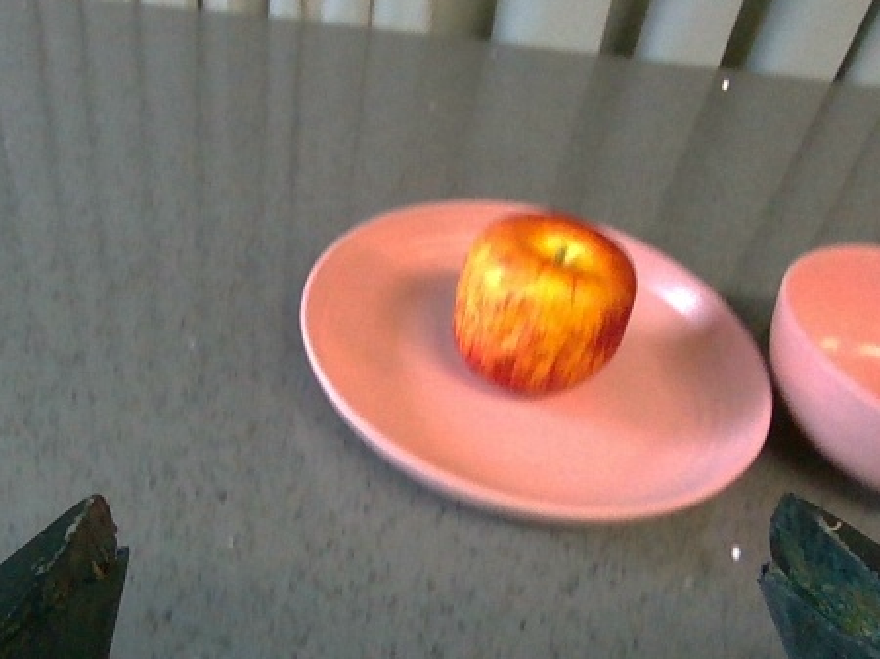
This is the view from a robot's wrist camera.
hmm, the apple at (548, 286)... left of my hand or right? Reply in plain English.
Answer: The apple at (548, 286) lies to the gripper's right.
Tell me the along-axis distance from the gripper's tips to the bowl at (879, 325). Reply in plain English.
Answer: Counting only the direction the gripper points, the bowl at (879, 325) is ahead of the jaw tips by 0.237m.
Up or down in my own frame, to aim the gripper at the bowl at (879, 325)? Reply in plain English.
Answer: In the tool frame, pointing straight at the bowl at (879, 325) requires the gripper to move down.
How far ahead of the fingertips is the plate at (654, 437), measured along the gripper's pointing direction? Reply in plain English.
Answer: The remaining forward travel before the fingers are even with the plate at (654, 437) is 0.173m.
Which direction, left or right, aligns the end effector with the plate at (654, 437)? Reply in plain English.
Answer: The side of the gripper that the plate at (654, 437) is on is the right.
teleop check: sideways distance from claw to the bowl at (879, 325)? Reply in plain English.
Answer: The TCP must translate sideways to align with the bowl at (879, 325), by 0.232m to the right.
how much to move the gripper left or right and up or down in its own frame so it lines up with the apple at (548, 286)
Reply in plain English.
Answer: The alignment correction needed for the apple at (548, 286) in the gripper's own frame is 0.060m to the right and 0.054m down.
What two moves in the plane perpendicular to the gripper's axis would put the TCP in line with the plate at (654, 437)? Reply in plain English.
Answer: In the gripper's own frame, pointing the fingers straight at the plate at (654, 437) calls for a shift of 0.109m to the right and 0.119m down.
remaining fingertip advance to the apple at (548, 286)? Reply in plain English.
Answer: The apple at (548, 286) lies ahead of the gripper tips, along the gripper axis, by 0.177m.
